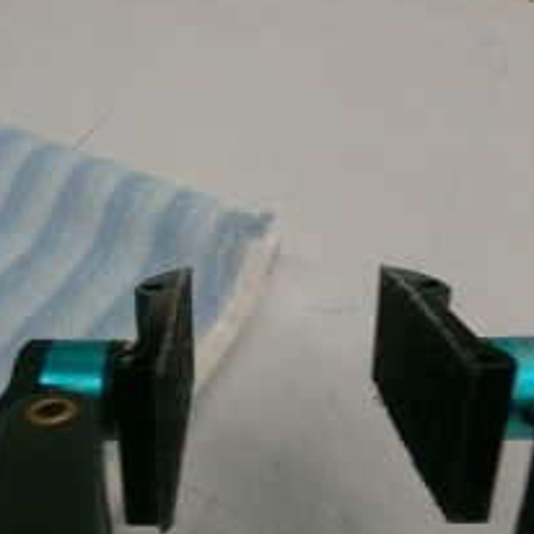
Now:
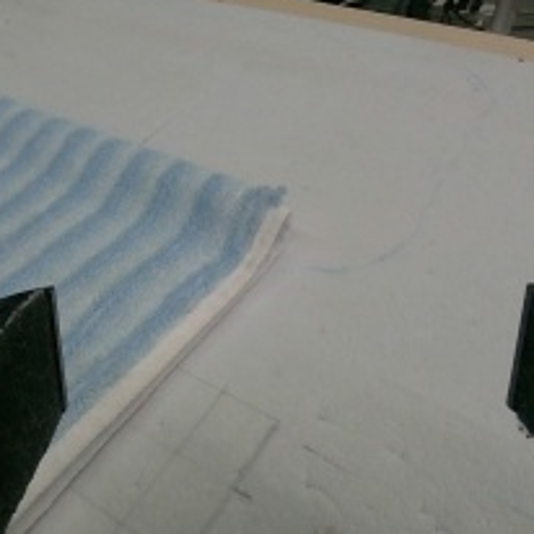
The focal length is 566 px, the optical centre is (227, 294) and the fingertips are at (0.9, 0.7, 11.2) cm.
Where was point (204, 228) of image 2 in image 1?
[170, 267]
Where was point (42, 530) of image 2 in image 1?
out of view
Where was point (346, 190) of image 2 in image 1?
[343, 198]
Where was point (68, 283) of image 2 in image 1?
[0, 360]
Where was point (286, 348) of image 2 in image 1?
[288, 434]
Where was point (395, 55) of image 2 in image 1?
[385, 3]
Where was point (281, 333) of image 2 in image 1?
[279, 412]
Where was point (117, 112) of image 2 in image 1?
[52, 95]
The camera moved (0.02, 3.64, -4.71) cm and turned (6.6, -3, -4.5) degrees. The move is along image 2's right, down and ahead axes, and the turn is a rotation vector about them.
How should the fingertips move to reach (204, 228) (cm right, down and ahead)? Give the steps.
In image 1: (170, 267)
Lens distortion: small
Without the rotation = (170, 267) rotated by (-6.6, 3, 4.5) degrees = (200, 329)
Shift in y = 329 - 228 = 101 px
Pixels from centre = 329 - 294 = 35 px
Depth = (focal length * move down - pixels from centre * move ahead) / shift = (566 * 3.64 - 35 * (-4.71)) / 101 = (2060.24 - (-164.85)) / 101 = 2225.09 / 101 = 22.0 cm
Right of the camera = (x - centre x) * depth / focal length = (204 - 227) * 22.0 / 566 = -0.9 cm
Down from the camera = (y - centre y) * depth / focal length = (228 - 294) * 22.0 / 566 = -2.6 cm
Offset = (right, down, depth) - fingertips = (-0.9, -2.6, 22.0) - (0.9, 0.7, 11.2) = (-1.8, -3.3, 10.8) cm
Between the fingers? no
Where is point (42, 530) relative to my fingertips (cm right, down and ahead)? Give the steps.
In image 1: out of view, so can't triangulate
Depth by eye ~ 14.8 cm
Right of the camera = (x - centre x) * depth / focal length = (42 - 227) * 14.8 / 566 = -4.8 cm
Down from the camera = (y - centre y) * depth / focal length = (530 - 294) * 14.8 / 566 = 6.2 cm
Offset = (right, down, depth) - fingertips = (-4.8, 6.2, 14.8) - (0.9, 0.7, 11.2) = (-5.7, 5.5, 3.6) cm
Between the fingers? no
